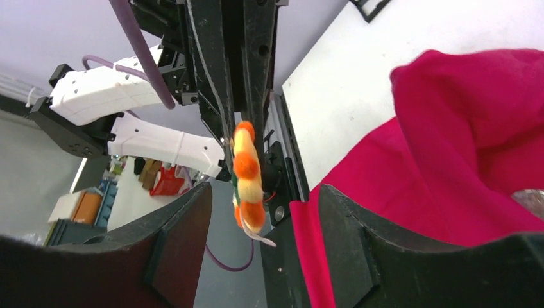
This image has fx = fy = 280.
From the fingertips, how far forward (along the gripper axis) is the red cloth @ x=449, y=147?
The red cloth @ x=449, y=147: 73 mm.
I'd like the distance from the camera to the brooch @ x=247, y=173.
The depth is 146 mm.
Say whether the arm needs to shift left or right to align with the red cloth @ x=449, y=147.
Easy: right.
